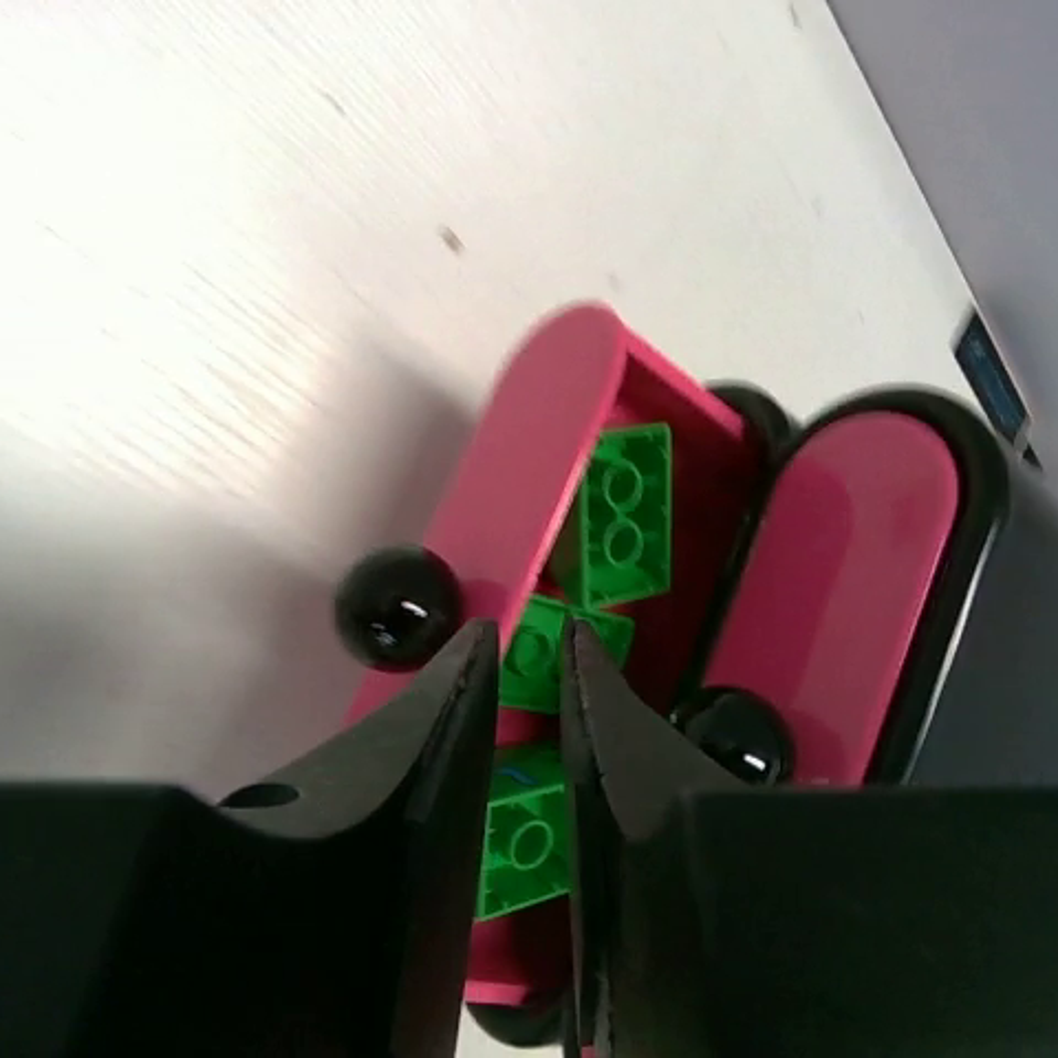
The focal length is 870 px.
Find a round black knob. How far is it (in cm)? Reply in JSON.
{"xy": [400, 600], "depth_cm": 19.4}
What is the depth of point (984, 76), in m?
0.39
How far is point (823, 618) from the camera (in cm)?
20.0
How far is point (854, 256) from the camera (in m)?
0.43
